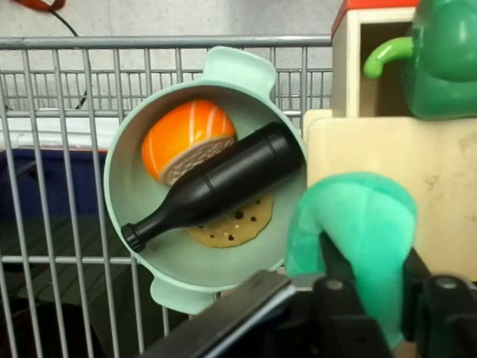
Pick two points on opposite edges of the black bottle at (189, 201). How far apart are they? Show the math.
Actual span ≈ 10.9 cm
Edge pixels: (124, 238), (297, 141)
Span in pixels = √((297 - 124)² + (238 - 141)²) = 198 px
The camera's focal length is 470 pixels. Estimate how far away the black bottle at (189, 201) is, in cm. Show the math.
Depth = focal length × actual span / span in pixels = 470 × 10.9 / 198 = 25.9 cm
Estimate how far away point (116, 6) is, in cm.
94.6
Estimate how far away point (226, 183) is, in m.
0.26
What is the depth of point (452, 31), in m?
0.16
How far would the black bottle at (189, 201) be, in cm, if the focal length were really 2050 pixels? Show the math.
Depth = focal length × actual span / span in pixels = 2050 × 10.9 / 198 = 112.9 cm
